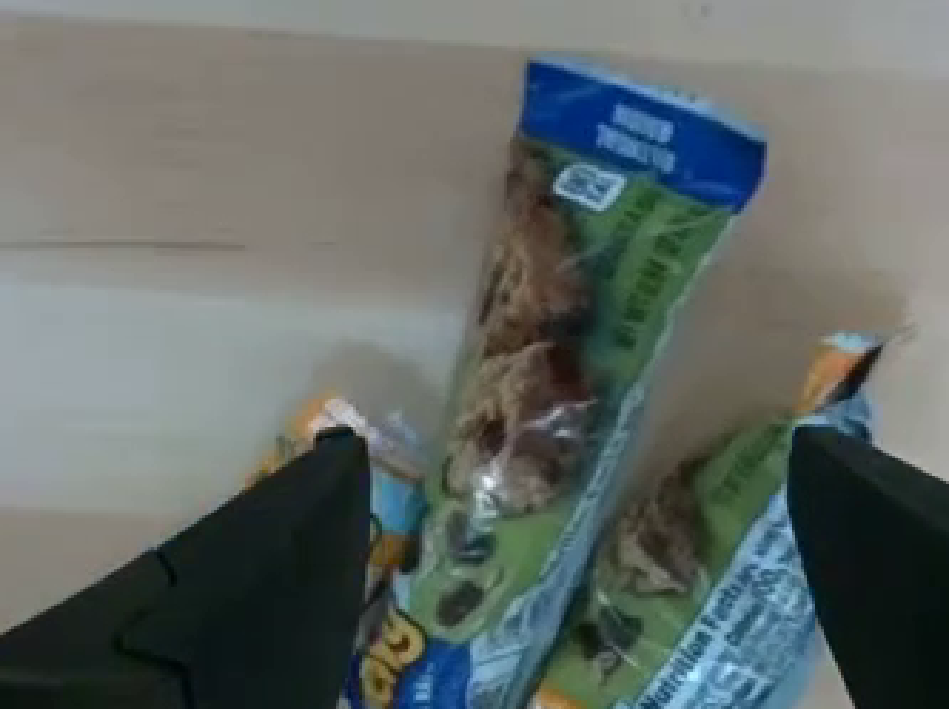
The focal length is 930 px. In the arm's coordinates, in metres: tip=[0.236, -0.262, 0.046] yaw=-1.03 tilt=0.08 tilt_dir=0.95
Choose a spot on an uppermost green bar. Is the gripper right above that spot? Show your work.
Uppermost green bar: pixel (574, 382)
Spot straight below the gripper: (590, 388)
Gap right in the image ~ -0.002 m
Gap up in the image ~ 0.000 m
Image right, in the arm's axes = (cos(yaw), sin(yaw)) = (cos(-1.03), sin(-1.03)) = (0.515, -0.857)
Image up, in the arm's axes = (-sin(yaw), cos(yaw)) = (0.857, 0.515)
Move = gap right * image right + gap up * image up = -0.002 * (0.515, -0.857) + 0.000 * (0.857, 0.515) = (-0.001, 0.002) m
Target = tip + move = (0.236, -0.262) + (-0.001, 0.002) = (0.235, -0.260) m
Length of the move = sqrt((-0.001)**2 + 0.002**2) = 0.002 m
Lined up (within 0.02 m)? 0.002 < 0.02, so yes
